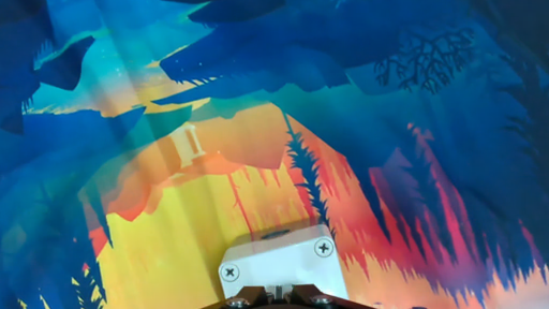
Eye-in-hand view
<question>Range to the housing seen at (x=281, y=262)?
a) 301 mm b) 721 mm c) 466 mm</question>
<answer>a) 301 mm</answer>
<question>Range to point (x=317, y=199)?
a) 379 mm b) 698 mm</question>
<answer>a) 379 mm</answer>
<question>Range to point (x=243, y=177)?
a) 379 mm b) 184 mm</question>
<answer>a) 379 mm</answer>
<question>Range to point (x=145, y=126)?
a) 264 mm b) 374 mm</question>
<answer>b) 374 mm</answer>
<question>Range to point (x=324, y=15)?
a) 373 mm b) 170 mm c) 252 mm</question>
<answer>a) 373 mm</answer>
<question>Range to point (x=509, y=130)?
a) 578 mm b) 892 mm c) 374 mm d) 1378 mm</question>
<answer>c) 374 mm</answer>
